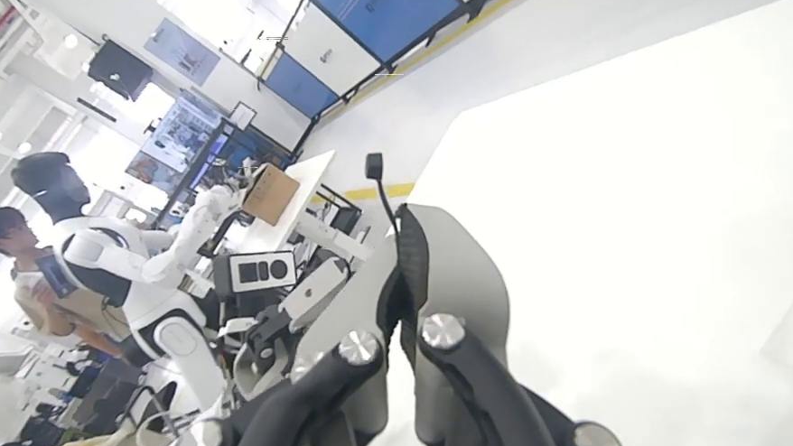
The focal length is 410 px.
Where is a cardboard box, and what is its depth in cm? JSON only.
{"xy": [273, 188], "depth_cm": 173.7}
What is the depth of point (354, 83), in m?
4.492
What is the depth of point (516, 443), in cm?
6.7
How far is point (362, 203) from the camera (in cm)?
273.8
